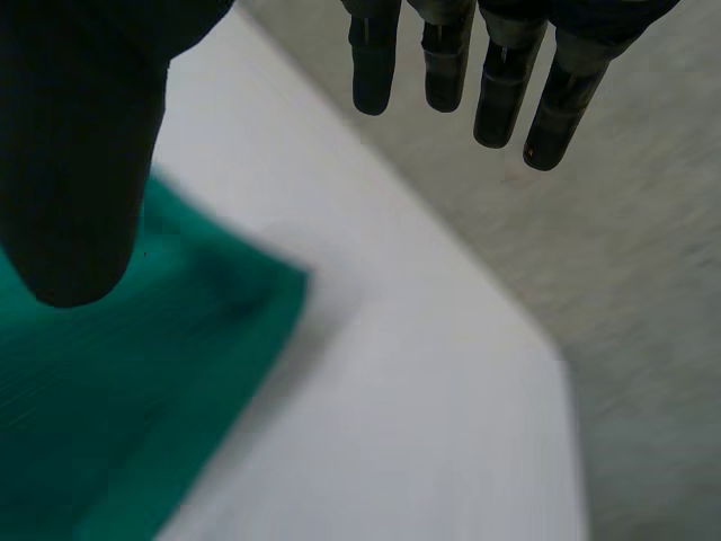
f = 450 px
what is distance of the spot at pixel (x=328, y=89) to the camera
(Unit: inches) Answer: 23.6 in
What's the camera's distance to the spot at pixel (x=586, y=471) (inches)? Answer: 27.3 in
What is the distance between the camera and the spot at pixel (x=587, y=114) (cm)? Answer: 51.0 cm
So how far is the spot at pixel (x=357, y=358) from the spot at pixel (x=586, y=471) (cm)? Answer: 59.5 cm
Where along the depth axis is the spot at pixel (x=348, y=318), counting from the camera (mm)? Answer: 324 mm
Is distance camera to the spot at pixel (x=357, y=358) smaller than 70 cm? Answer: yes
